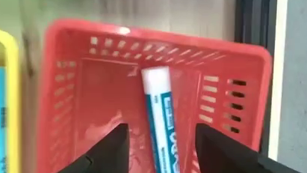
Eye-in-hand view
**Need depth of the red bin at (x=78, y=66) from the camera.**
Looks like 153 millimeters.

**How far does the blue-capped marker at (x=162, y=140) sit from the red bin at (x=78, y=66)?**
approx 72 millimeters

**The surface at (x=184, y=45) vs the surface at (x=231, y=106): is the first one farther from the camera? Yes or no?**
No

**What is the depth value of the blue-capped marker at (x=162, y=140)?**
It's 157 millimeters away.

